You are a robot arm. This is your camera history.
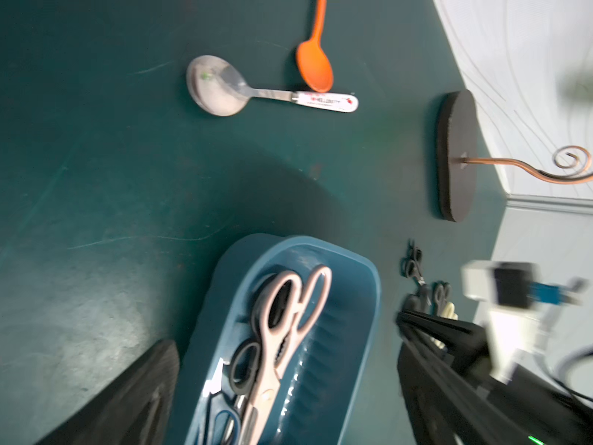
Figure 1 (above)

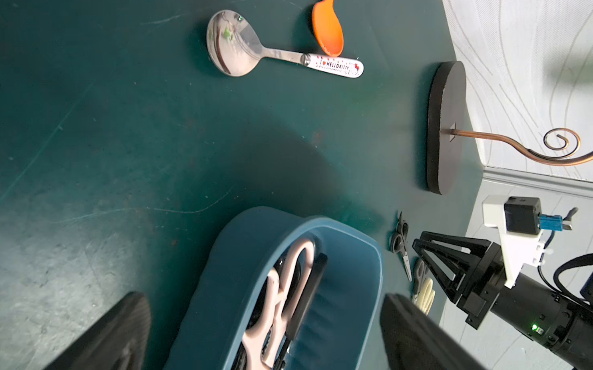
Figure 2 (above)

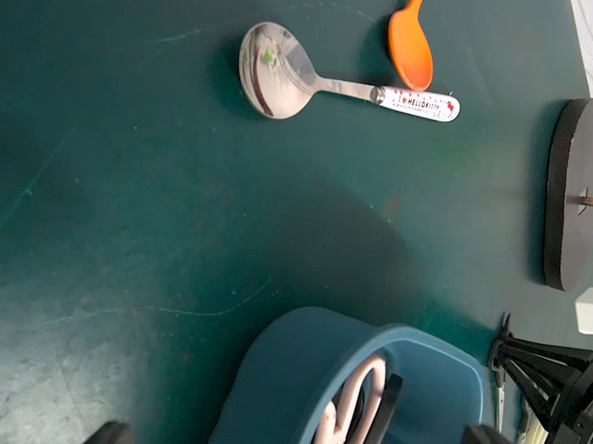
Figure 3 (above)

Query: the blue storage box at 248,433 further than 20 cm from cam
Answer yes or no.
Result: no
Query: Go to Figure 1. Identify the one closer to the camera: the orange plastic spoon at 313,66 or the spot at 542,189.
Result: Should be the orange plastic spoon at 313,66.
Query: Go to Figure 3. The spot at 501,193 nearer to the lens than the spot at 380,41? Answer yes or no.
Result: no
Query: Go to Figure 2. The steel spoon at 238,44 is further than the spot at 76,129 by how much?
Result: Looks like 3.7 cm.
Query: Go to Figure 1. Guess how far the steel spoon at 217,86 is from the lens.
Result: It's 16.5 cm away.
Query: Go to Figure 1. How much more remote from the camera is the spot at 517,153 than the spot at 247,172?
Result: Around 38.5 cm deeper.
